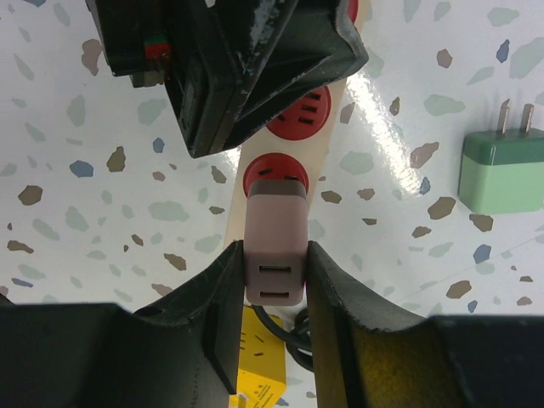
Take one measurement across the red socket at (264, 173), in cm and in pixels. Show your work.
Real span ≈ 3.5 cm
Edges: (243, 175), (305, 171)
Apparent span = √((305 - 243)² + (175 - 171)²) = 62 px
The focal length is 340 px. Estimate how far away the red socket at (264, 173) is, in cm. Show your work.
Depth = focal length × real span / apparent span = 340 × 3.5 / 62 = 19.2 cm
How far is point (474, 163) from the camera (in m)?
0.189
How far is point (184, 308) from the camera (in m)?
0.076
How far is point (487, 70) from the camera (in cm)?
18.7
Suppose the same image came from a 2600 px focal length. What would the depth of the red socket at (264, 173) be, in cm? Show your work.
Depth = focal length × real span / apparent span = 2600 × 3.5 / 62 = 146.8 cm
